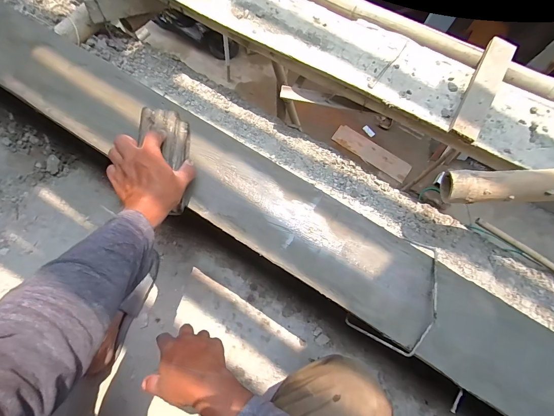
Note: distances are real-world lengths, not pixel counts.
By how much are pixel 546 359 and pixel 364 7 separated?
0.756 m

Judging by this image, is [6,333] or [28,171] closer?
[6,333]

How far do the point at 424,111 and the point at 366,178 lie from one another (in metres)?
0.200

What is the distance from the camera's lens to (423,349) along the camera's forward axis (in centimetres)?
43.7

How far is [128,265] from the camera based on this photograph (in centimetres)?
34.1

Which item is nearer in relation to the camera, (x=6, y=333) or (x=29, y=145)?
(x=6, y=333)

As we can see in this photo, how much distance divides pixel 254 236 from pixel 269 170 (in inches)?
4.59

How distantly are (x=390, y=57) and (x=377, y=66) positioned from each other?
1.53 inches

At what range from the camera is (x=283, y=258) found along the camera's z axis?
478mm

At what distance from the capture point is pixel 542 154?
582 mm

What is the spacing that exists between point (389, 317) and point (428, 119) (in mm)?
405

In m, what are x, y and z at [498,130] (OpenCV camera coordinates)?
(0.449, -0.157, 0.603)

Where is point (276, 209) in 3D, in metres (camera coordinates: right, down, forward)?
(-0.001, 0.003, 0.492)

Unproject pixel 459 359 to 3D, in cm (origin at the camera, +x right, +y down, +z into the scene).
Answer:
(26.6, 22.1, 43.2)

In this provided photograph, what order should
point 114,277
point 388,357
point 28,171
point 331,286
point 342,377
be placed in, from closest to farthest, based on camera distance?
point 114,277 < point 342,377 < point 331,286 < point 388,357 < point 28,171

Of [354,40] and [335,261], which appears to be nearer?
[335,261]

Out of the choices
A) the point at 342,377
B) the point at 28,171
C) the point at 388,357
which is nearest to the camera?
the point at 342,377

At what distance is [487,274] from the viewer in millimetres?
683

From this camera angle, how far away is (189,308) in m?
0.667

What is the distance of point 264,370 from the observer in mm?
639

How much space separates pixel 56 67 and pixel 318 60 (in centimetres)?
50.6

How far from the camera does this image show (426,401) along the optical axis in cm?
61.7

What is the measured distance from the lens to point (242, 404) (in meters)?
0.347
